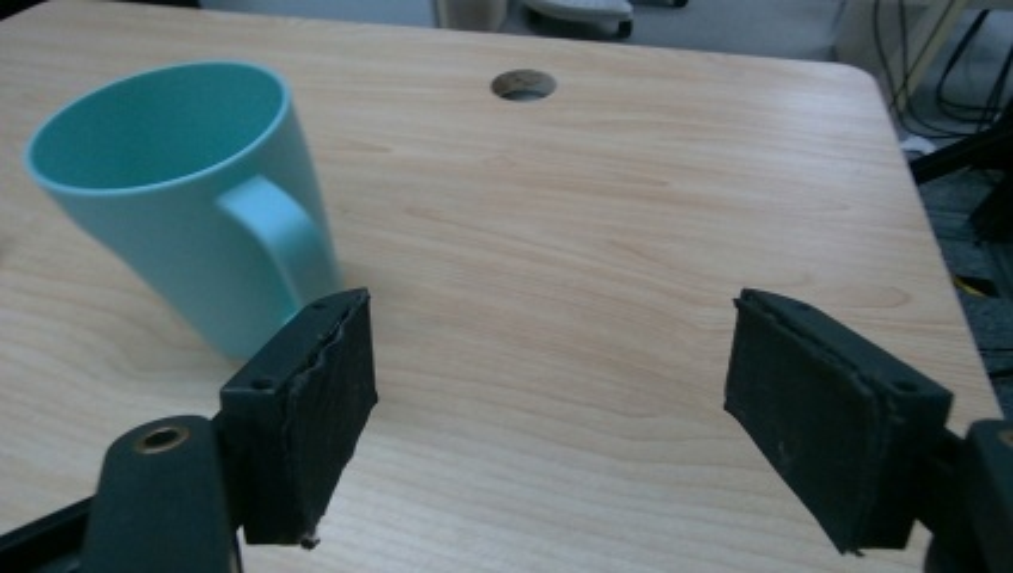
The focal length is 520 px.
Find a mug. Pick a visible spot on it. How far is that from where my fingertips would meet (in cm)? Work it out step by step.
Where the fingertips would meet: pixel (546, 316), depth ≈ 11.2 cm
Mug: pixel (166, 161), depth ≈ 22.1 cm
Forward = object depth - fingertip depth = 22.1 - 11.2 = 10.9 cm
Right of the fingertips ≈ -15.4 cm
Down from the fingertips ≈ -6.0 cm
Distance = sqrt(forward^2 + right^2 + down^2) = sqrt(10.9^2 + (-15.4)^2 + (-6.0)^2) = 19.8 cm
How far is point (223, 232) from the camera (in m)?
0.173
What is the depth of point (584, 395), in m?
0.215
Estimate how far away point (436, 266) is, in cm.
26.9
